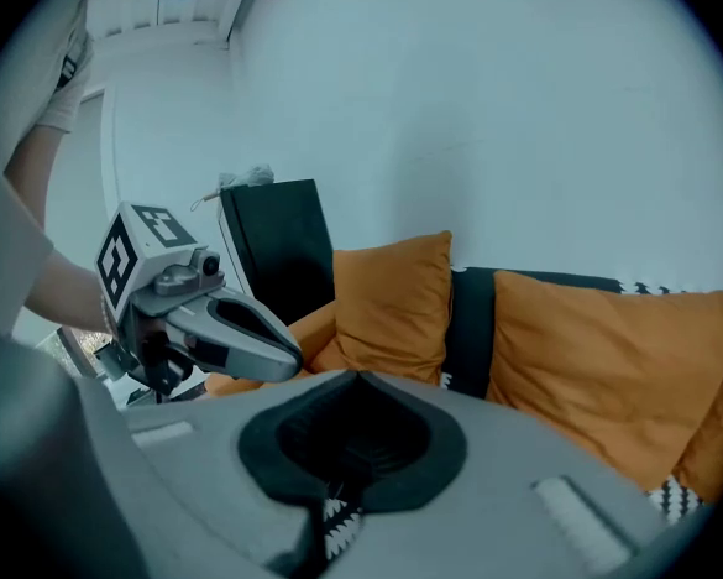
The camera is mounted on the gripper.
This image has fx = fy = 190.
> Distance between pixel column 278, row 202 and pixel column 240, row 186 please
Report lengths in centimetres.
approx. 16.2 cm
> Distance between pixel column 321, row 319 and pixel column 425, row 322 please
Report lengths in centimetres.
approx. 38.3 cm
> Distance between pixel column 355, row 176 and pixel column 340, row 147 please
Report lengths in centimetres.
approx. 13.3 cm
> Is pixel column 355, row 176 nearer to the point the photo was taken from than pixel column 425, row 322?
no
